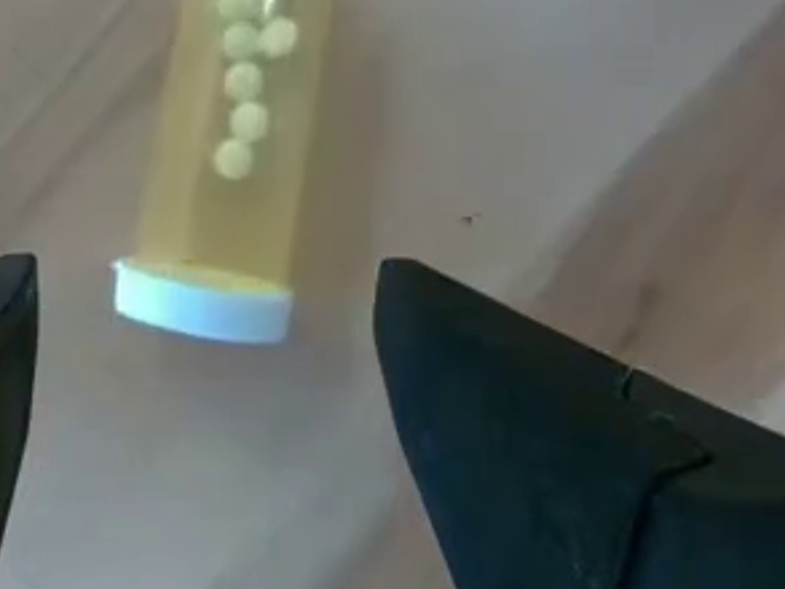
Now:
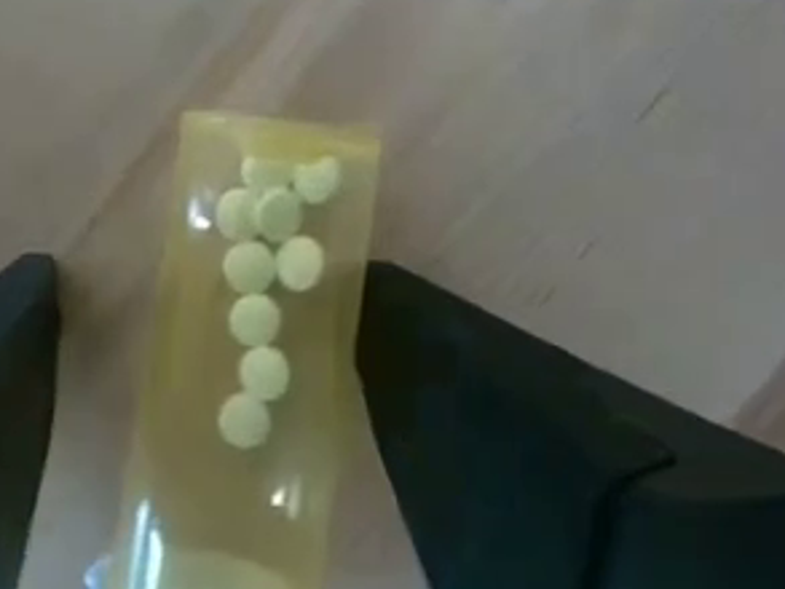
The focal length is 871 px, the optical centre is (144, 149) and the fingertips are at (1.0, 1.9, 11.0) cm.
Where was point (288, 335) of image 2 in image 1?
[268, 92]
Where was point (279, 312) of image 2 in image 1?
[262, 75]
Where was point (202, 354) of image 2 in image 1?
[204, 109]
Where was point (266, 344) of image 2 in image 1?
[252, 99]
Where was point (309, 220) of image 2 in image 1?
[287, 5]
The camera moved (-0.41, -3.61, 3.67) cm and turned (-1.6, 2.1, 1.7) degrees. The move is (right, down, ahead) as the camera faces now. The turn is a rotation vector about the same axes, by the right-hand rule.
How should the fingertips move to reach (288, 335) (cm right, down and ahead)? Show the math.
In image 1: (268, 92)
Lens distortion: small
Without the rotation = (268, 92) rotated by (1.6, -2.1, -1.7) degrees = (234, 65)
Parallax in y = 65 - 335 = -270 px
Pixels from centre = 65 - 149 = -84 px
Depth = (focal length * move down - pixels from centre * move ahead) / parallax = (871 * (-3.61) - (-84) * 3.67) / (-270) = (-3144.31 - (-308.28)) / (-270) = -2836.03 / (-270) = 10.5 cm
Right of the camera = (x - centre x) * depth / focal length = (288 - 144) * 10.5 / 871 = 1.7 cm
Down from the camera = (y - centre y) * depth / focal length = (335 - 149) * 10.5 / 871 = 2.2 cm
Offset = (right, down, depth) - fingertips = (1.7, 2.2, 10.5) - (1.0, 1.9, 11.0) = (0.7, 0.3, -0.5) cm
If I closed now, would that point be between the fingertips? yes
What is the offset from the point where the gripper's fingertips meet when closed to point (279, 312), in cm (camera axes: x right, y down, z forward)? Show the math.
In image 1: (262, 75)
Lens distortion: small
Without the rotation = (262, 75) rotated by (1.6, -2.1, -1.7) degrees = (227, 48)
Parallax in y = 48 - 312 = -264 px
Pixels from centre = 48 - 149 = -101 px
Depth = (focal length * move down - pixels from centre * move ahead) / parallax = (871 * (-3.61) - (-101) * 3.67) / (-264) = (-3144.31 - (-370.67)) / (-264) = -2773.64 / (-264) = 10.5 cm
Right of the camera = (x - centre x) * depth / focal length = (279 - 144) * 10.5 / 871 = 1.6 cm
Down from the camera = (y - centre y) * depth / focal length = (312 - 149) * 10.5 / 871 = 2.0 cm
Offset = (right, down, depth) - fingertips = (1.6, 2.0, 10.5) - (1.0, 1.9, 11.0) = (0.6, 0.1, -0.5) cm
If I closed now, would that point be between the fingertips? yes
